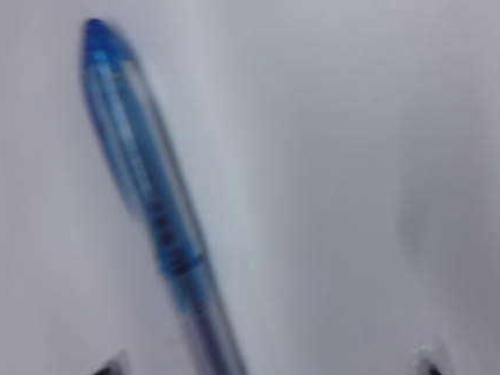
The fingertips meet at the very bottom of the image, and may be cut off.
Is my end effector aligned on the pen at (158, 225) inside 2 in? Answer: yes
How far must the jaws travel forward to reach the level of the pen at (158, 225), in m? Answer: 0.048 m
